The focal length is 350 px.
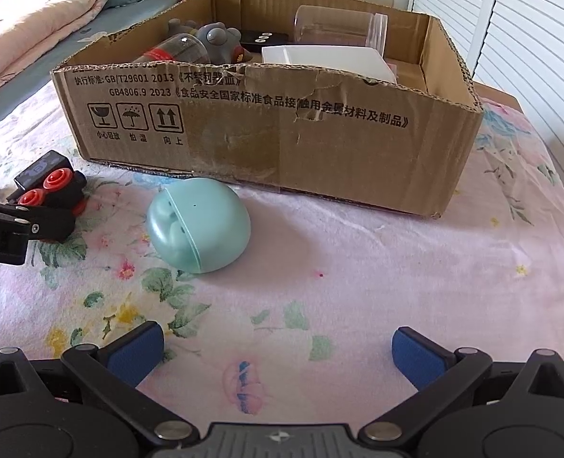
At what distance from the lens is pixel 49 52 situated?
678mm

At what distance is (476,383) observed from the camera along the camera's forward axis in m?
0.071

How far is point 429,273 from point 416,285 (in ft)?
0.037

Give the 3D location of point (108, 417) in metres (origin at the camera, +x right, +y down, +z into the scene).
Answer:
(-0.033, 0.035, 0.054)

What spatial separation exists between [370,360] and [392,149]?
0.100 m

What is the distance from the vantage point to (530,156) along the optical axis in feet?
0.844

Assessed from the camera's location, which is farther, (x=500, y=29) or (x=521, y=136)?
(x=500, y=29)

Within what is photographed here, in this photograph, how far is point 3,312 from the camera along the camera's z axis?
5.87 inches

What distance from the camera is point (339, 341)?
5.93 inches

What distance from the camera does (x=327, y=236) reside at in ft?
0.623

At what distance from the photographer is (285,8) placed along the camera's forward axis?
1.105ft

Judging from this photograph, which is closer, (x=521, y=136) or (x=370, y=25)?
(x=521, y=136)

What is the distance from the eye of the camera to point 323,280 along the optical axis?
0.564 ft

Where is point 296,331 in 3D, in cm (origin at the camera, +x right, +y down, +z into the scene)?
(0.7, 4.6, 15.3)

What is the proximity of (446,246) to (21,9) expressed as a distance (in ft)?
3.951

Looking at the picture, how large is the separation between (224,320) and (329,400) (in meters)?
0.059

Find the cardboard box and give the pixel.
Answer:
(291, 127)
